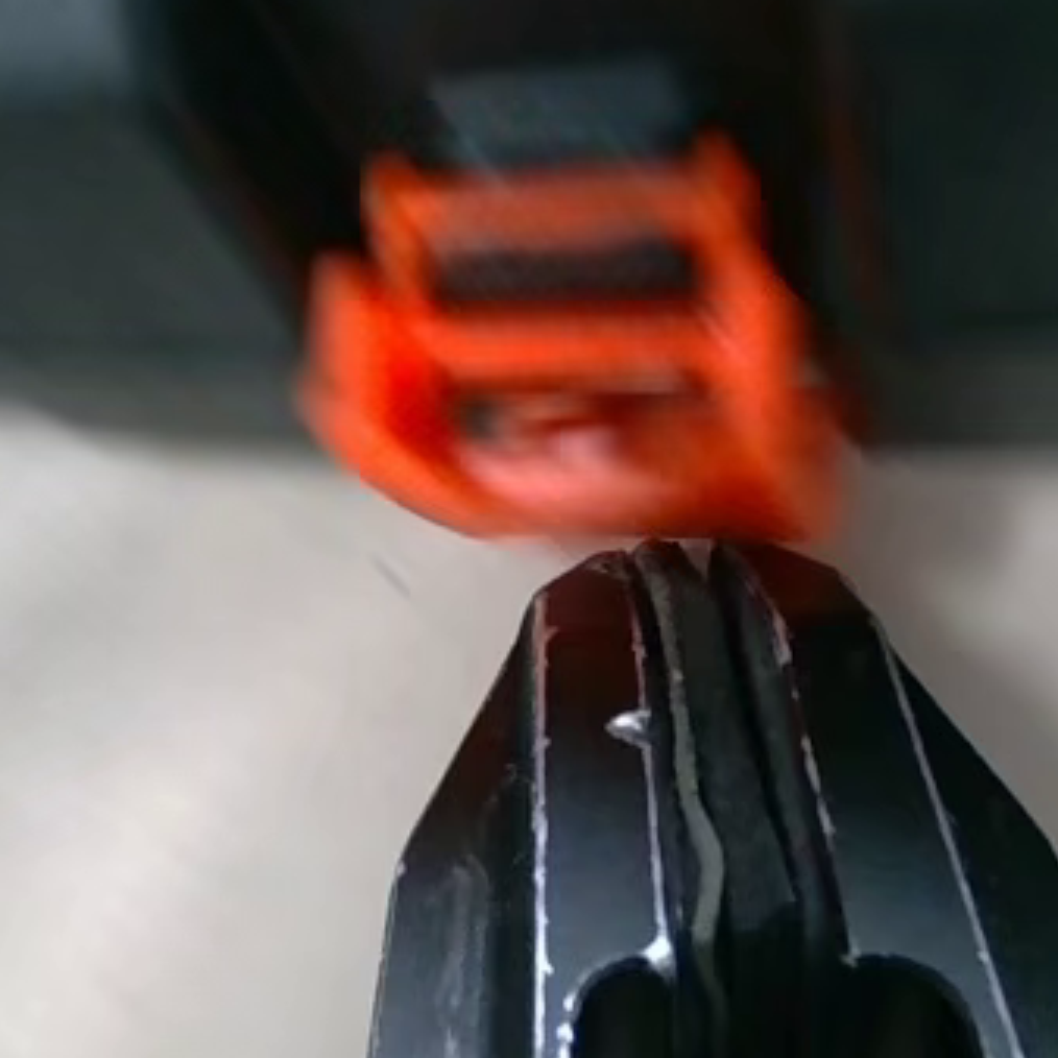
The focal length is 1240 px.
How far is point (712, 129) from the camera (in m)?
0.07
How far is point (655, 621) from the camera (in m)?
0.08
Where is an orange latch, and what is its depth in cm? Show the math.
Pixel: (564, 349)
Endpoints: (569, 170), (569, 533)
Apparent size = 533 - 170 = 363 px
Real size ≈ 2.3 cm
Distance = focal length * real size / apparent size = 1240 * 2.3 / 363 = 7.9 cm
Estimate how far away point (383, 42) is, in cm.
7.6
